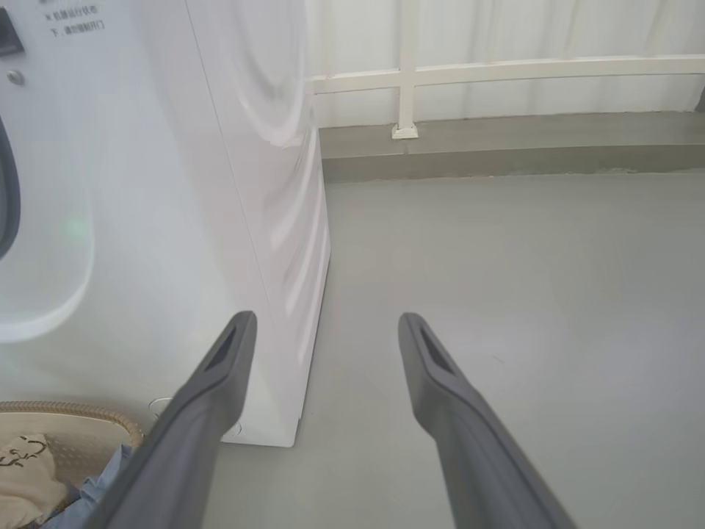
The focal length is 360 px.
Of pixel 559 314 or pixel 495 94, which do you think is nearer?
pixel 559 314

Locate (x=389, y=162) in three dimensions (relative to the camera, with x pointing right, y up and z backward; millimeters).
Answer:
(99, 281, -1043)

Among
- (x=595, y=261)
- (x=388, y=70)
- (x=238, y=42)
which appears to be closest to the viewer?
(x=238, y=42)

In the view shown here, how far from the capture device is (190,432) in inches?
2.48

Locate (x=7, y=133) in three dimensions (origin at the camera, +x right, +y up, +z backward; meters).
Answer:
(-0.227, 0.088, -0.218)

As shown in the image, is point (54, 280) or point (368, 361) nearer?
point (54, 280)

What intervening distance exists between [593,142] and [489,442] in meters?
1.157

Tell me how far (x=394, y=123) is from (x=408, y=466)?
3.322ft

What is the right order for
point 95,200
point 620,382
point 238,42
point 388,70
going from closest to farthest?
point 95,200 → point 238,42 → point 620,382 → point 388,70

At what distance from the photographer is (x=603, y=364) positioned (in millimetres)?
545

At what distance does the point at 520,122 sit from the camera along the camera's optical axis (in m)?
1.157

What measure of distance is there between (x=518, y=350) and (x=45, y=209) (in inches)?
23.85

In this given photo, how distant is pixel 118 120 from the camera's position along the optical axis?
0.630ft

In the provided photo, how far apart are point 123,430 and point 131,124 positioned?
0.316m

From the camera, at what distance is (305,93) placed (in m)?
0.524

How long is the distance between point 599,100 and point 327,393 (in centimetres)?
121.4

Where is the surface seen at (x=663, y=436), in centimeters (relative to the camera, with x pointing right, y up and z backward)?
(38.5, -21.2, -45.3)

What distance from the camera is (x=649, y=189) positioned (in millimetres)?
935

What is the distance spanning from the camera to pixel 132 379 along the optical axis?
35.2cm

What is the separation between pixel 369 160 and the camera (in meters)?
1.045

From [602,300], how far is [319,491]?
558mm

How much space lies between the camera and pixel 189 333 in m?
0.300
